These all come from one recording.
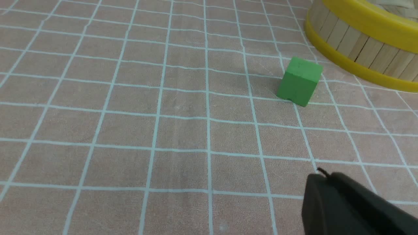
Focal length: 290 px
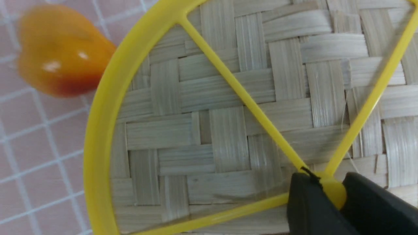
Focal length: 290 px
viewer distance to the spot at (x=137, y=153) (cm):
14
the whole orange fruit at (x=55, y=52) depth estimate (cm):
26
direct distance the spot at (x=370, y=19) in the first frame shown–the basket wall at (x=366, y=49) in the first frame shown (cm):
4
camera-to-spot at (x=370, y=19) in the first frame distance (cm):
34
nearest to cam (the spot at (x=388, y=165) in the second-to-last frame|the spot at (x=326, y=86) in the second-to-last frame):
spot at (x=388, y=165) in the second-to-last frame
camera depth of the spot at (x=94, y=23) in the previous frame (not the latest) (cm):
36
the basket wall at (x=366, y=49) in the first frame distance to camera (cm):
36
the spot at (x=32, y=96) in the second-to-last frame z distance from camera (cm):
27
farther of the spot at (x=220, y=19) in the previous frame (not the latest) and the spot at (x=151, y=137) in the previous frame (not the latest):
spot at (x=220, y=19) in the previous frame (not the latest)
